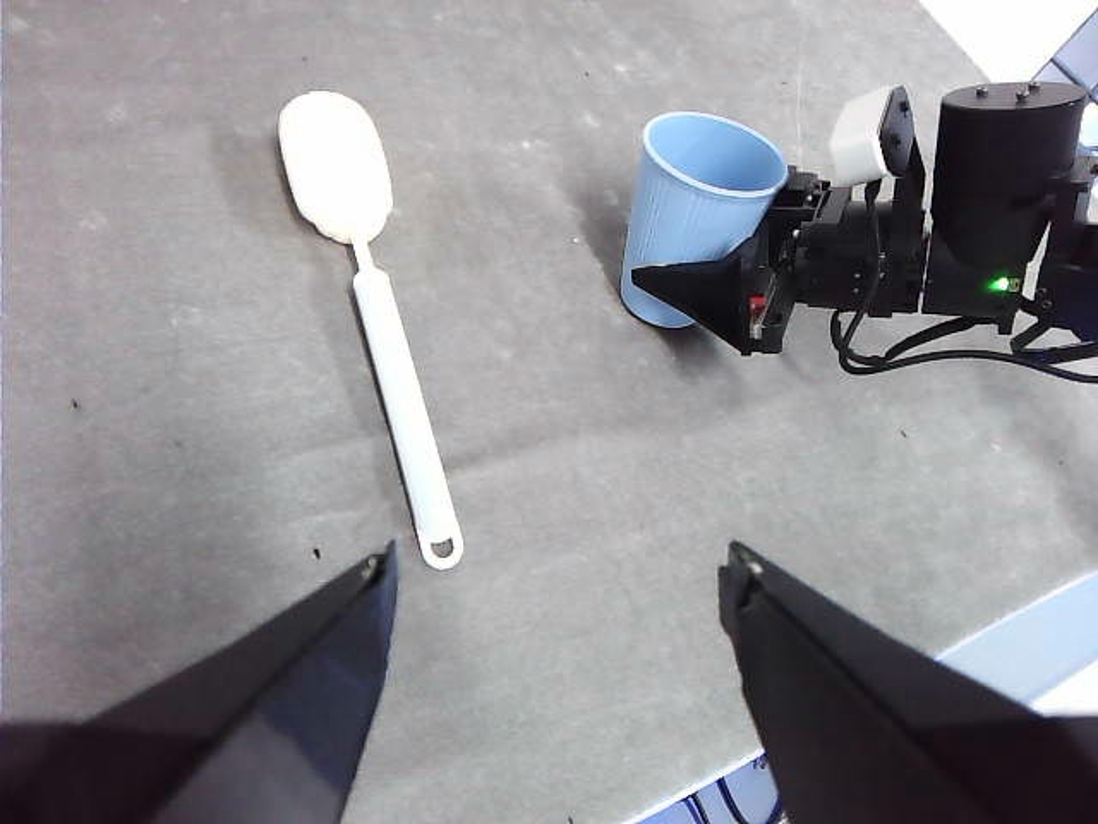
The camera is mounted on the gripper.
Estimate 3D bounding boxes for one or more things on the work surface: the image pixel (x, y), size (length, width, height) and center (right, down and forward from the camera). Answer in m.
white spatula: [337, 170]; [0.256, 0.049, 0.052]; [-0.082, -0.051, 0.397] m

